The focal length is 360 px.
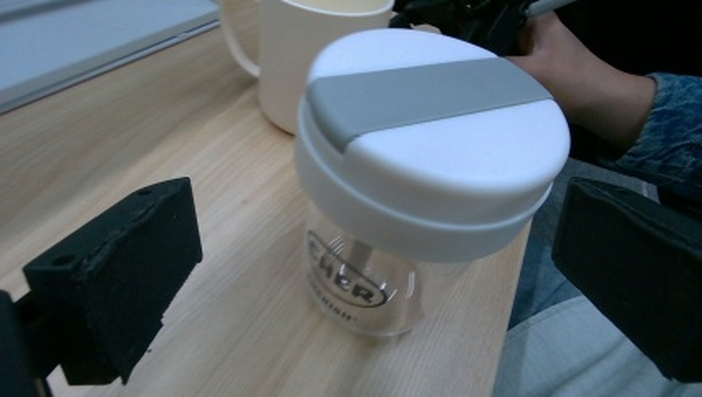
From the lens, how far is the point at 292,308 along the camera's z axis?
174mm

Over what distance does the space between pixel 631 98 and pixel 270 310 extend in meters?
0.283

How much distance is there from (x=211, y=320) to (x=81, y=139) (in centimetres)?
15.1

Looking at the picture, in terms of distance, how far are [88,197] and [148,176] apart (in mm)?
32

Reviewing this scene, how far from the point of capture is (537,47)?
0.256m

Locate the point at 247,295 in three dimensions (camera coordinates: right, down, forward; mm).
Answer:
(-51, 47, 175)

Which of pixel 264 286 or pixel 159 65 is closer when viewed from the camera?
pixel 264 286

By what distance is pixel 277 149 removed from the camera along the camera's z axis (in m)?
0.246

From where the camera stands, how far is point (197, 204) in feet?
0.673

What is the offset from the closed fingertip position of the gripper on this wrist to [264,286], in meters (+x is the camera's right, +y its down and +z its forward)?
(-0.053, 0.042, 0.068)

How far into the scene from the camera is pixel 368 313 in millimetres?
149

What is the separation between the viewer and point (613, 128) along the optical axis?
267 millimetres

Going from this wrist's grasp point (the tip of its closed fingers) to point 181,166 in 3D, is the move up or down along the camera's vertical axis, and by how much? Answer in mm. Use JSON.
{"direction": "up", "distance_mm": 22}

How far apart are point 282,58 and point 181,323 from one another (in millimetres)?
158

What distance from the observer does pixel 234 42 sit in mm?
251

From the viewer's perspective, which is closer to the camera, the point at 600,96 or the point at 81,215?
the point at 81,215

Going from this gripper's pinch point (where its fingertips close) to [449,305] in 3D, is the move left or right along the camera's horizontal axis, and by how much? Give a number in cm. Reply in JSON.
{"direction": "right", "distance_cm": 4.2}

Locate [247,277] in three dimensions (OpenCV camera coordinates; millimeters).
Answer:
(-52, 39, 181)

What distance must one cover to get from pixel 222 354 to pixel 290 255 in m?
0.058

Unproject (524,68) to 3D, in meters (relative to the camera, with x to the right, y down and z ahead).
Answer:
(0.121, -0.091, 0.251)

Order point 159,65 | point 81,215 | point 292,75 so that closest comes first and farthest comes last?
point 81,215
point 292,75
point 159,65

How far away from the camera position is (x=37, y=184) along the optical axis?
19.6cm

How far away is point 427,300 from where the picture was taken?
14.6 centimetres

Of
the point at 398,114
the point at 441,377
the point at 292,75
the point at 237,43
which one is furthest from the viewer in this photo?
the point at 237,43

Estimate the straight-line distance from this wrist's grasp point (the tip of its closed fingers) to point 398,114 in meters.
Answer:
0.028

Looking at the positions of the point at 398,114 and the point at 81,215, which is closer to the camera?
the point at 398,114

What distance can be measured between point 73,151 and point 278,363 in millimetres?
179
